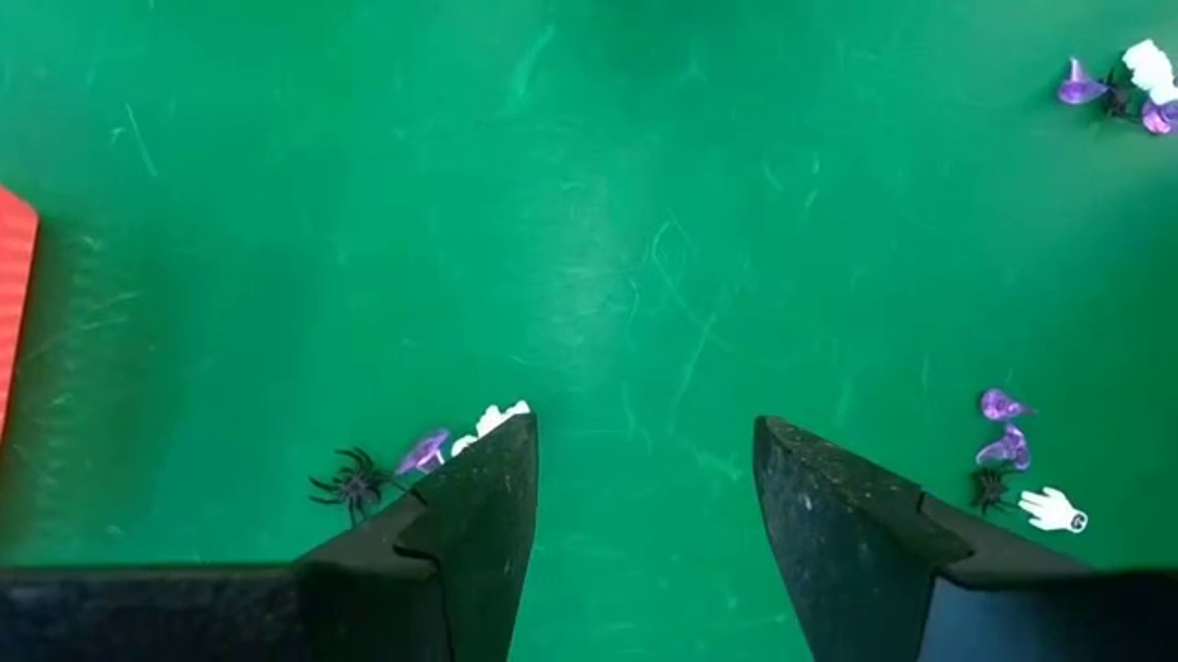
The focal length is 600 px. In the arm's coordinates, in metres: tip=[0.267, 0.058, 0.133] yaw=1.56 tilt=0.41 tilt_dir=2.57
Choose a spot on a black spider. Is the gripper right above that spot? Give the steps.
Black spider: pixel (350, 482)
Spot straight below the gripper: (544, 383)
Error right in the picture ≈ -0.075 m
Error up in the picture ≈ -0.036 m
Picture right, in the arm's axes = (cos(yaw), sin(yaw)) = (cos(1.56), sin(1.56)) = (0.011, 1.000)
Picture up, in the arm's axes = (-sin(yaw), cos(yaw)) = (-1.000, 0.011)
Move = error right × picture right + error up × picture up = -0.075 × (0.011, 1.000) + (-0.036) × (-1.000, 0.011) = (0.035, -0.075) m
Target = tip + move = (0.267, 0.058) + (0.035, -0.075) = (0.302, -0.017) m
Length of the move = √(0.035² + (-0.075)²) = 0.083 m
Lined up (within 0.02 m)? 0.083 ≥ 0.02, so no
